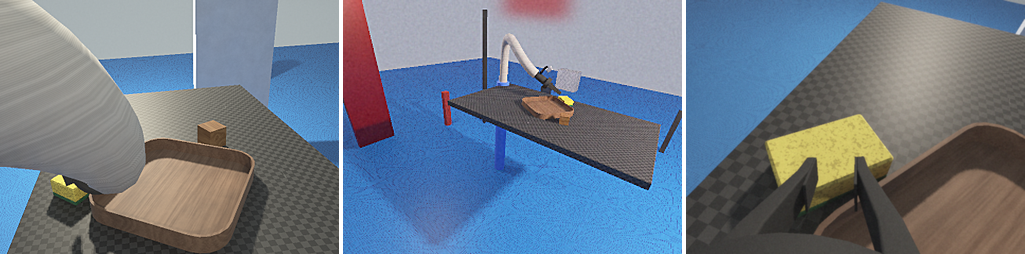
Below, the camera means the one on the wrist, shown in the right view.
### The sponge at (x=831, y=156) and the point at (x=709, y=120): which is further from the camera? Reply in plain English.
That would be the point at (x=709, y=120).

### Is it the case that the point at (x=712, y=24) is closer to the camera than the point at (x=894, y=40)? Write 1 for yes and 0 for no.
0

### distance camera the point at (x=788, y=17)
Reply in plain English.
Looks like 224 centimetres.

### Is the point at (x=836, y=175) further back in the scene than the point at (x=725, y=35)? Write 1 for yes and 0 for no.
0

